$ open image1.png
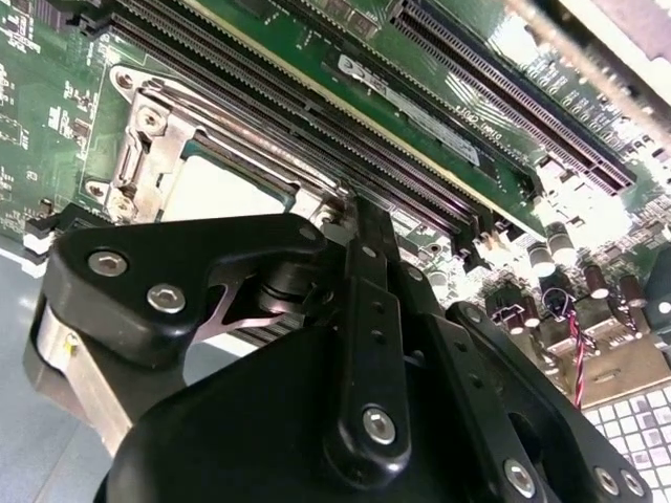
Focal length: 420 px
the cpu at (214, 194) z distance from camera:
15.2 centimetres.
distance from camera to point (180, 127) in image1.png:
13.6 centimetres.
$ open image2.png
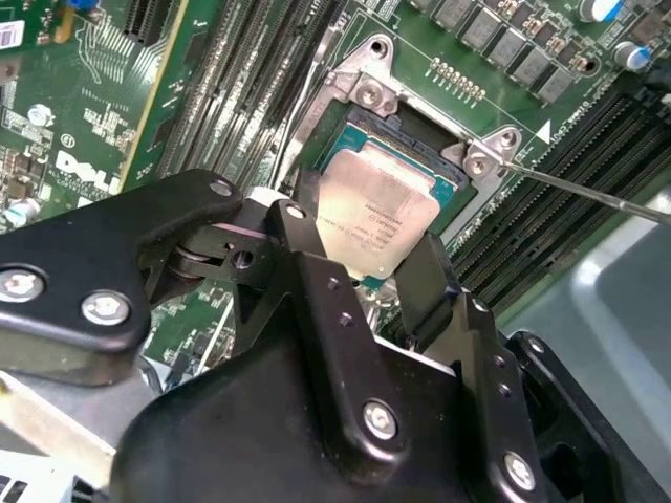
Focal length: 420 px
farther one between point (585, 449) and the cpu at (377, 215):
The cpu at (377, 215).
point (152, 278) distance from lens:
8.9 centimetres.
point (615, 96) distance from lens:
13.3 centimetres.
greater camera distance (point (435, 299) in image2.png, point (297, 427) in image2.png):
Point (435, 299) in image2.png.
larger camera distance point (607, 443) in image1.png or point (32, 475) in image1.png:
Point (32, 475) in image1.png.
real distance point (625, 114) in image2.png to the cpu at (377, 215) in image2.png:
9.0 centimetres.
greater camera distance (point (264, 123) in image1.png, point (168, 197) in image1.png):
Point (168, 197) in image1.png.
